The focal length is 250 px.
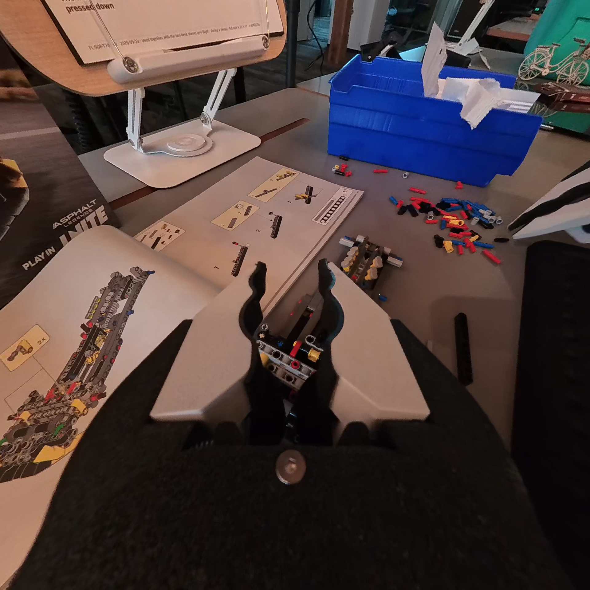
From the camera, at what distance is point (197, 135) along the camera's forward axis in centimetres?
43.8

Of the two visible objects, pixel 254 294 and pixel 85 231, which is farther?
pixel 85 231

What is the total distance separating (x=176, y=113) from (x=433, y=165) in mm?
2393

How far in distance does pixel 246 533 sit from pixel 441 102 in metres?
0.459

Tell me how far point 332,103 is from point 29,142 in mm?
365

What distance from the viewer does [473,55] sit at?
1.024m

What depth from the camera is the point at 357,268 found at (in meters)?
0.246

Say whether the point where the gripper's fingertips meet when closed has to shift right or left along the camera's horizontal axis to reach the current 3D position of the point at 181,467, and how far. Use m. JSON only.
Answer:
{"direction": "left", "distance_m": 0.023}

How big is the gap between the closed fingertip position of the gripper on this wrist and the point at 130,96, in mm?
353

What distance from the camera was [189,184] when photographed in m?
0.364

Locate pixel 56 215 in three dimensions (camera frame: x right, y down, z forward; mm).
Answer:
(-230, -77, 238)

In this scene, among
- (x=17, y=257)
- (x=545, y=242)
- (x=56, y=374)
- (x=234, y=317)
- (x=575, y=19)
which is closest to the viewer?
(x=234, y=317)

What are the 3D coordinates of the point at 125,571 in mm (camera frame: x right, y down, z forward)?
(-26, 42, 38)

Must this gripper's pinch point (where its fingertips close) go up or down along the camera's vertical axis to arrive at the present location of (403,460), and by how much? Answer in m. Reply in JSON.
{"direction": "down", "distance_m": 0.049}

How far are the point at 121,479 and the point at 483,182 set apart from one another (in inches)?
20.52

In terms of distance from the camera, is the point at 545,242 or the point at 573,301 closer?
the point at 573,301

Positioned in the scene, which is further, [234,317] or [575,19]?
[575,19]

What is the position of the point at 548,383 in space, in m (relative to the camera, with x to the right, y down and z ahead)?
(0.198, 0.068, 0.192)

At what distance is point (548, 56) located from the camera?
2.539ft

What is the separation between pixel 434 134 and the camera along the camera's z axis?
0.362 m

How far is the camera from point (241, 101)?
2.091 meters

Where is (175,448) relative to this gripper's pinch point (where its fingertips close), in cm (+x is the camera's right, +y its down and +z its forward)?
(-2.7, 4.9, -9.7)

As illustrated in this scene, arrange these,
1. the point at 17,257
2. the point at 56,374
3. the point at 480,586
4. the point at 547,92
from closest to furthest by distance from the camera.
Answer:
the point at 480,586 → the point at 56,374 → the point at 17,257 → the point at 547,92

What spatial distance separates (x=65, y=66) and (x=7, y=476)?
0.329m

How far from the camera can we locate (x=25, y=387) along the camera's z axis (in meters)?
0.187

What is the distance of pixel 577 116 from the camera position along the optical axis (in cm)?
61.7

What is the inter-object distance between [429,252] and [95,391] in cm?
35.5
